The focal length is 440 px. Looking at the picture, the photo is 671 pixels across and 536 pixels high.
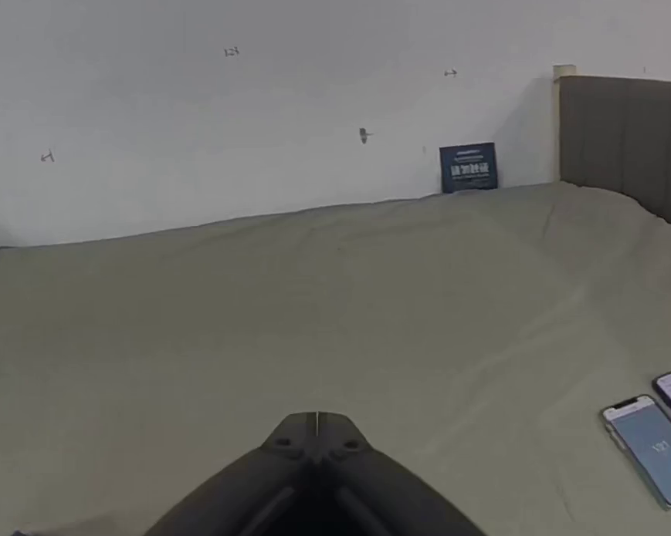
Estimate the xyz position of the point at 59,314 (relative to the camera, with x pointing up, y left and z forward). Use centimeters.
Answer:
(-9.8, 51.8, 72.2)

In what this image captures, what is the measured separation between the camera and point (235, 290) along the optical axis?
30.21 inches

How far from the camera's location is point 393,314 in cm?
64.0

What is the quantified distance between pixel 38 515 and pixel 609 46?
1.720m

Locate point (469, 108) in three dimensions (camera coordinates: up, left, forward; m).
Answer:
(0.460, -0.394, 1.186)

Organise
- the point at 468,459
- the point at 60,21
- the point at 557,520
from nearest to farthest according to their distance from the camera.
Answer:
1. the point at 557,520
2. the point at 468,459
3. the point at 60,21

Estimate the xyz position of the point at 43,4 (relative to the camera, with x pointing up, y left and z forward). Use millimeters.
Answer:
(775, 881, 958)

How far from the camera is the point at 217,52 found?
107.7 cm

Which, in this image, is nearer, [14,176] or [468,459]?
[468,459]

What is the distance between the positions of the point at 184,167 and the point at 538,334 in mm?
1037

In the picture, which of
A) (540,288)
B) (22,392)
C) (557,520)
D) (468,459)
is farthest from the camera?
(540,288)

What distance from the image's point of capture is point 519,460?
37.8 cm

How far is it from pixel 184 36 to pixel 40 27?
1.594 feet

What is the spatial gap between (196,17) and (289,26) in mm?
265

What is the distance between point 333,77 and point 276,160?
28.3 cm

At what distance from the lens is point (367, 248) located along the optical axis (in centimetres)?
88.2

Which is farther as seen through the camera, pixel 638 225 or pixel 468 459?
pixel 638 225

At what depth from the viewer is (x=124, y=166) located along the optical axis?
1181 mm

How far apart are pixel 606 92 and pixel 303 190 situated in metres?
0.860

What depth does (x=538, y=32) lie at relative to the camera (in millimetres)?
1102

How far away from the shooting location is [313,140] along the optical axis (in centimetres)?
119.6

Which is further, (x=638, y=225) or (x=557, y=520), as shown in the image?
(x=638, y=225)

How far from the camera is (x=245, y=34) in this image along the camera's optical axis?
3.494 feet
